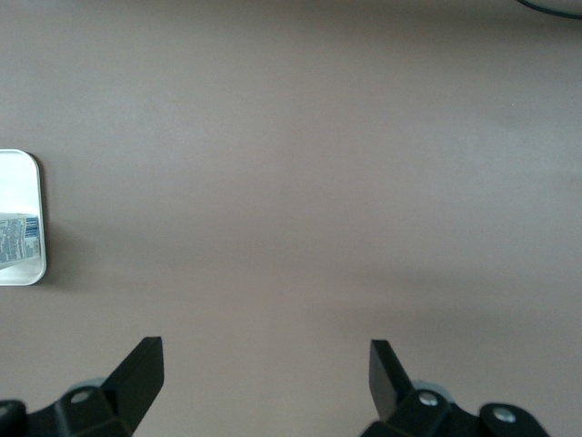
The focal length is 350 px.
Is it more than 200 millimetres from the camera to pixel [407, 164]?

yes

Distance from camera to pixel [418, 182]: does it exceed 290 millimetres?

yes

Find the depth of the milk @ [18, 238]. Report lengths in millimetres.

Maybe 530 millimetres.

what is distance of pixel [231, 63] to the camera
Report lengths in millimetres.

Somewhere near 549 millimetres.

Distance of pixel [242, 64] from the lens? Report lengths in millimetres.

I'd estimate 549 millimetres.

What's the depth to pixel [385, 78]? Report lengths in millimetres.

The depth is 552 millimetres.

